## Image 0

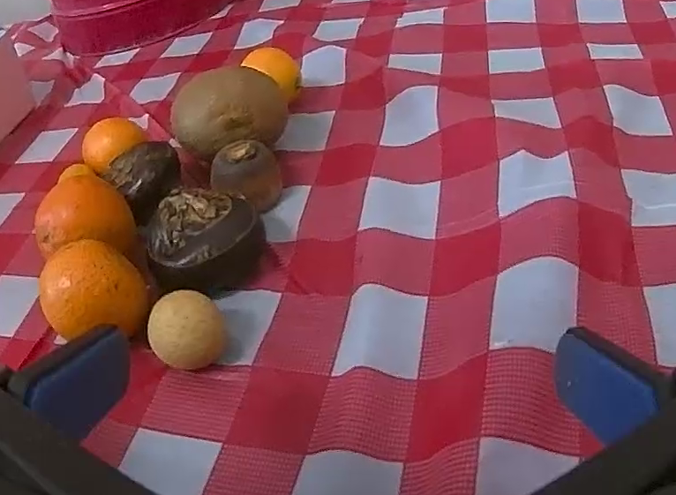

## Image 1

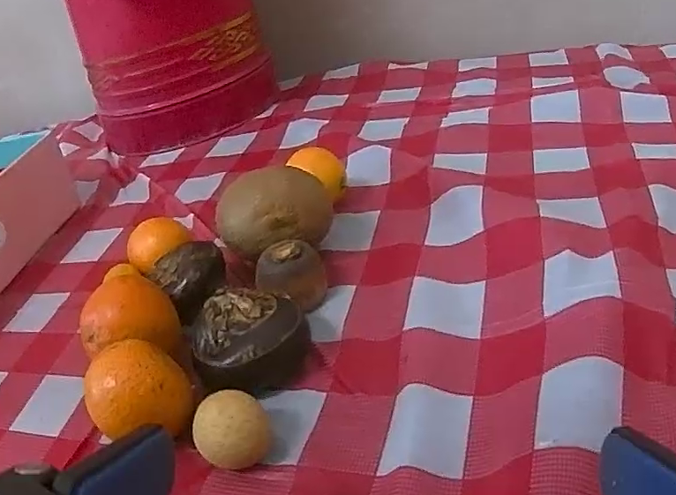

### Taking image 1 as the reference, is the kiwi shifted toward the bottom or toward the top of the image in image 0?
toward the top

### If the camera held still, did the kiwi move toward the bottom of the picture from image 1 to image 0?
no

